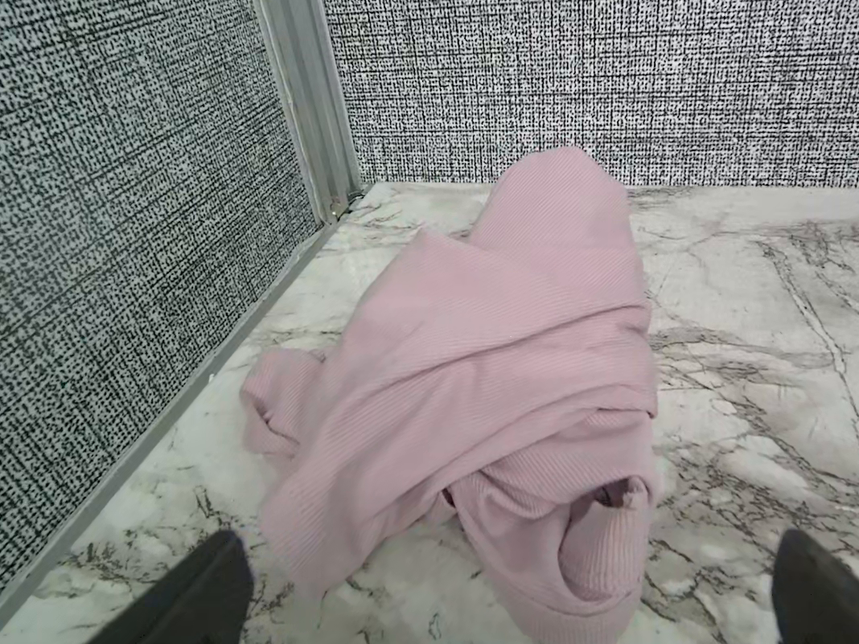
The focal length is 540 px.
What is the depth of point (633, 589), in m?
0.179
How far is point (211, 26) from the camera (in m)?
0.410
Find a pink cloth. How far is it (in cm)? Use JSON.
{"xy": [482, 392], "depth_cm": 21.5}
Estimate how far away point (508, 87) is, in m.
0.494
